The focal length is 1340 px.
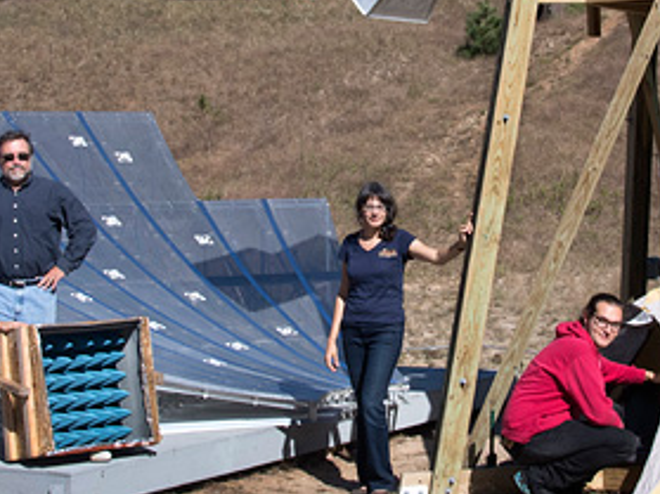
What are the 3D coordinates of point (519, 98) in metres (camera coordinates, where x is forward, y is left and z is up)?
(6.56, -0.94, 0.74)

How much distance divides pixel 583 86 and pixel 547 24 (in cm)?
540

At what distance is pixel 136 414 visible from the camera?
686cm

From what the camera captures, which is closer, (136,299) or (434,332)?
(136,299)

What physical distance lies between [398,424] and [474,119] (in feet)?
55.9

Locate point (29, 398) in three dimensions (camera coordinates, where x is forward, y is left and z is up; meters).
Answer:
(6.35, 1.39, -0.69)

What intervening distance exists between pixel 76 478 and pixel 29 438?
11.8 inches

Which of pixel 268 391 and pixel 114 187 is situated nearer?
pixel 268 391

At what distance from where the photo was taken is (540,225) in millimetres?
18750

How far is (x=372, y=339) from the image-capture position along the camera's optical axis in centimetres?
679

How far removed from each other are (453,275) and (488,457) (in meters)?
9.82

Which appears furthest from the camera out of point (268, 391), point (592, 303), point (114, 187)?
point (114, 187)

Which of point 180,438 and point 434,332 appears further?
point 434,332

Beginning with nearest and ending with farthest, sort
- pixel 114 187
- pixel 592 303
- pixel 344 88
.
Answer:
pixel 592 303 → pixel 114 187 → pixel 344 88

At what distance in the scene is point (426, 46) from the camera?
2920 cm

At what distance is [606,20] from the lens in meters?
30.4

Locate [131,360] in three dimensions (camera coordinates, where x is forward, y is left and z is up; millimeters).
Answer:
(6874, 999, -567)

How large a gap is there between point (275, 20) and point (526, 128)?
12.1m

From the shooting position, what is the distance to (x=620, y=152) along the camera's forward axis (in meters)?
22.3

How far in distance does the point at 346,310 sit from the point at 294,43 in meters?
24.3

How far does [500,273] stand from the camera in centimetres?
1666

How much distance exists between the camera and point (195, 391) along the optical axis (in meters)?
7.29

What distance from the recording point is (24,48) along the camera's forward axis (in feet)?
100
